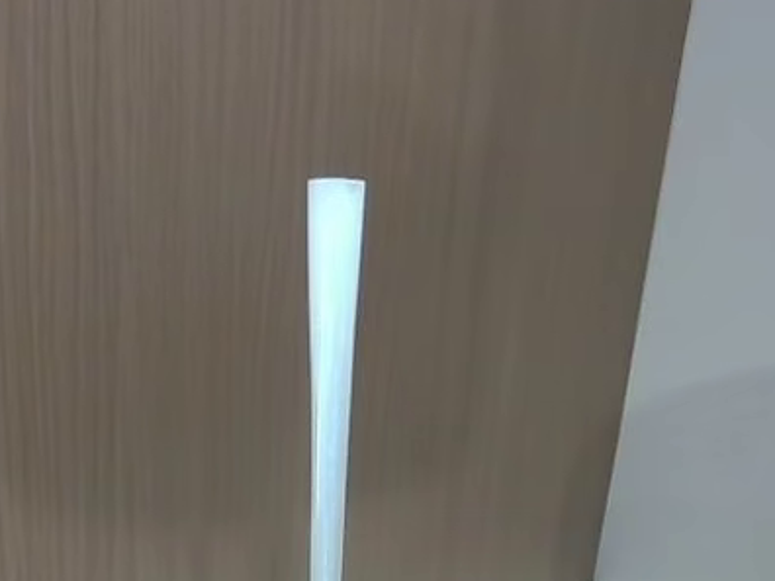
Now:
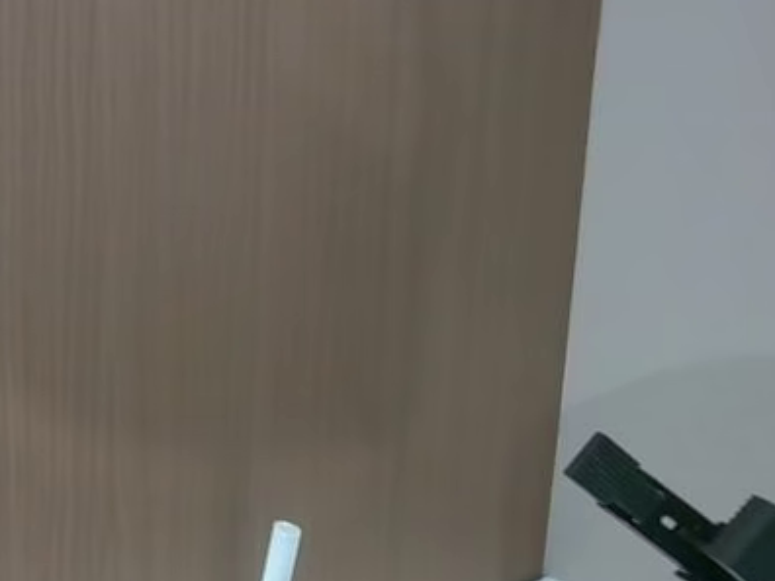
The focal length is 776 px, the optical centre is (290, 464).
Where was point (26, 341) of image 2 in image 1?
[19, 454]
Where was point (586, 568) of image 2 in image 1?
[640, 577]
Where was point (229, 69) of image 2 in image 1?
[268, 72]
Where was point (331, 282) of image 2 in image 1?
[384, 315]
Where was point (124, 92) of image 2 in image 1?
[133, 122]
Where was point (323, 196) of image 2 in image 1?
[379, 215]
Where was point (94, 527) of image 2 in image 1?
out of view
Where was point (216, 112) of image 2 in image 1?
[250, 130]
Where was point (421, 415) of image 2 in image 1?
[478, 444]
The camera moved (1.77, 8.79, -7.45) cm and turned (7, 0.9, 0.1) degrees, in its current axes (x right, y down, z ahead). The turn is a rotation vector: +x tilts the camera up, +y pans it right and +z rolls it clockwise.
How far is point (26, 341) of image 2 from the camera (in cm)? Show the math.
In image 1: (19, 454)
Lens distortion: small
Without the rotation = (19, 454) rotated by (-7, -0.9, -0.1) degrees = (4, 550)
Shift in y = 550 − 341 = 209 px
Pixels from centre = 550 − 464 = 86 px
Depth = (focal length × move down − pixels from centre × move ahead) / shift = (776 × 8.79 − 86 × (-7.45)) / 209 = (6821.04 − (-640.7)) / 209 = 7461.74 / 209 = 35.7 cm
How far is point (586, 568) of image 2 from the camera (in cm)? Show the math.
In image 1: (640, 577)
Lens distortion: small
Without the rotation = (640, 577) rotated by (-7, -0.9, -0.1) degrees = (634, 674)
Shift in y = 674 − 568 = 106 px
Pixels from centre = 674 − 464 = 210 px
Depth = (focal length × move down − pixels from centre × move ahead) / shift = (776 × 8.79 − 210 × (-7.45)) / 106 = (6821.04 − (-1564.5)) / 106 = 8385.54 / 106 = 79.1 cm
